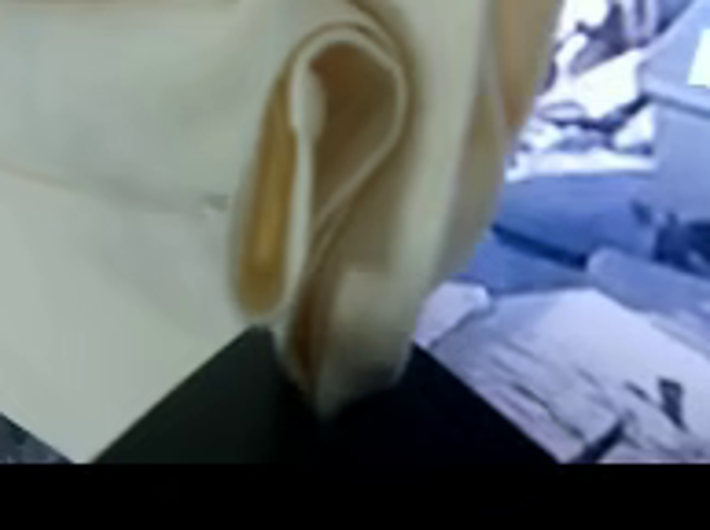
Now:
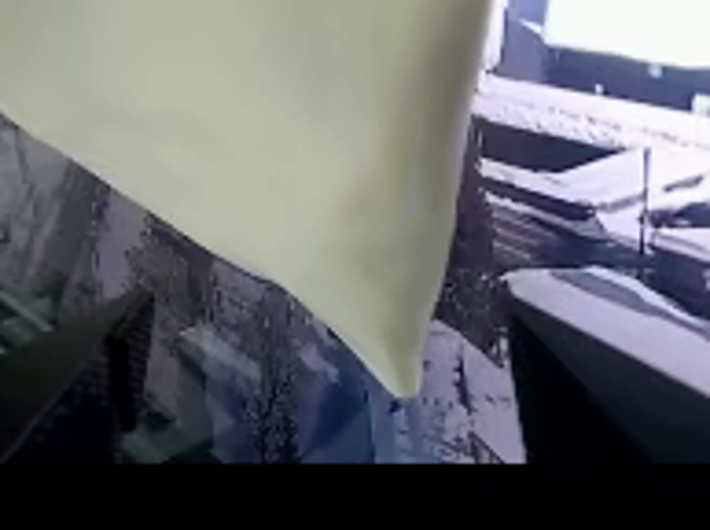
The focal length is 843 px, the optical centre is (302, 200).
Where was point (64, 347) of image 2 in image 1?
on the gripper
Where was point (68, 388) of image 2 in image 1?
on the gripper
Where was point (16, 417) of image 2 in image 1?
on the gripper
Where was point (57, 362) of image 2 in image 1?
on the gripper
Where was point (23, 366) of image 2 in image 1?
on the gripper
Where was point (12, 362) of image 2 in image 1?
on the gripper
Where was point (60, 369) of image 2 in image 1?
on the gripper
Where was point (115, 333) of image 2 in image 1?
on the gripper
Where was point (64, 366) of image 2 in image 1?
on the gripper
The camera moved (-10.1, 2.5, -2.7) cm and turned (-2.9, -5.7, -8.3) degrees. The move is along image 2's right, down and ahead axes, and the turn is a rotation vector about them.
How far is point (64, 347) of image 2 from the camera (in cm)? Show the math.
In image 1: it moves with the camera, so can't triangulate
Depth ≈ 13.3 cm
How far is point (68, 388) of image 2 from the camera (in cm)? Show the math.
In image 1: it moves with the camera, so can't triangulate
Depth ≈ 12.5 cm
